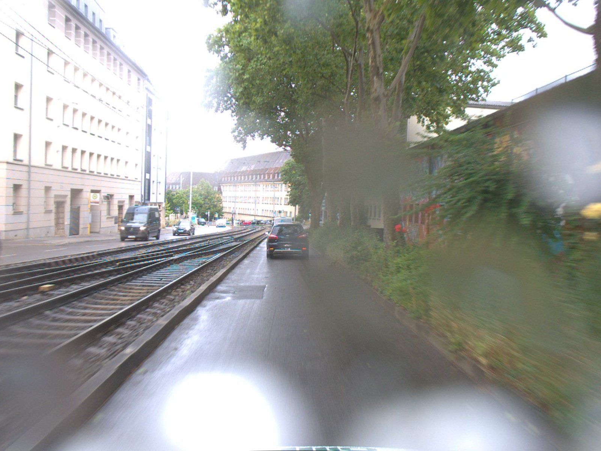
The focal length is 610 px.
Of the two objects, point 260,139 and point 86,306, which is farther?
point 260,139

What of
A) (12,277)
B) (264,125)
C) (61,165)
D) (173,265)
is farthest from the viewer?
(264,125)

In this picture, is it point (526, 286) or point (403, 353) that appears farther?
point (403, 353)

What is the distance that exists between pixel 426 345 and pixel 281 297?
4.87m

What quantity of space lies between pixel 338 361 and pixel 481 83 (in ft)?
82.3

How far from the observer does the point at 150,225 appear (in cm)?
4581

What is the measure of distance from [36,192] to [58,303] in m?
31.7

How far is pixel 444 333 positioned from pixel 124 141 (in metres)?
57.4

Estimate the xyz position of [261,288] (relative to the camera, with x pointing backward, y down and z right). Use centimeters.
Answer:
(-1333, 133, -84)

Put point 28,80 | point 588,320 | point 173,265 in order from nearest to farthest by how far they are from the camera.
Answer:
point 588,320 → point 173,265 → point 28,80

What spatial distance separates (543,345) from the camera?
466 cm

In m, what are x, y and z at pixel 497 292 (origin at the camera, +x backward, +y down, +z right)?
(-6.26, 0.65, 2.02)

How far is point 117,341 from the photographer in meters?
7.56

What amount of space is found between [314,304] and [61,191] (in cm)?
3748

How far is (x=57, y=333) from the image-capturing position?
8.31 meters

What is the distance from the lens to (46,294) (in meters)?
11.7

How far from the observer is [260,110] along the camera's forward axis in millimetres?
47116

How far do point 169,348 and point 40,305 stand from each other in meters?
4.21

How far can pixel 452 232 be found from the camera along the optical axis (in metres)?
9.97

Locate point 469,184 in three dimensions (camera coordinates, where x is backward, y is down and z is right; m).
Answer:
(-8.96, -0.58, 2.50)

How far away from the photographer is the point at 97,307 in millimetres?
10599

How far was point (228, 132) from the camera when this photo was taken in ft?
195

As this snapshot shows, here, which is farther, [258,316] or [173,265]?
[173,265]
